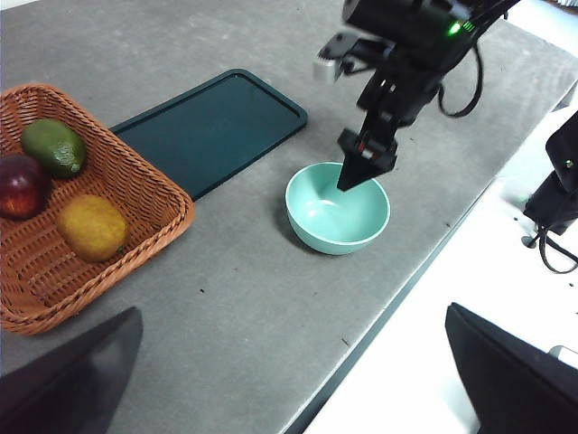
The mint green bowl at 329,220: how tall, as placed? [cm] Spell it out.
five centimetres
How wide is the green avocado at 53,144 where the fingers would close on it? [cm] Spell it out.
five centimetres
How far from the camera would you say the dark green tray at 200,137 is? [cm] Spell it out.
fifty-six centimetres
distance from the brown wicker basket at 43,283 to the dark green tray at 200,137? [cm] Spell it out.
twenty-six centimetres
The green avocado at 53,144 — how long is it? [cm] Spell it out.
seven centimetres
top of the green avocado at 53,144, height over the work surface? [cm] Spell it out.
six centimetres
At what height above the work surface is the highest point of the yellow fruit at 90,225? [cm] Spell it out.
six centimetres
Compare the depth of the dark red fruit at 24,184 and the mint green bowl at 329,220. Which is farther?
the mint green bowl
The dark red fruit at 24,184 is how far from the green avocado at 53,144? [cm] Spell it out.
six centimetres
